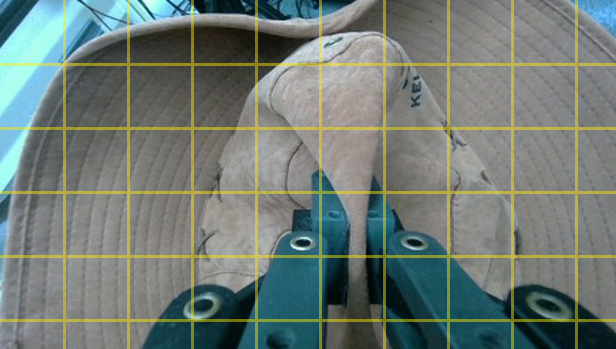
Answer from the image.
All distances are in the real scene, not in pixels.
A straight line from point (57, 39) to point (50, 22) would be 57 millimetres long.
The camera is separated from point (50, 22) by 1044 millimetres.
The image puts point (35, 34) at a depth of 1022 millimetres.
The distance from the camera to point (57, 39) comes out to 1083 millimetres.
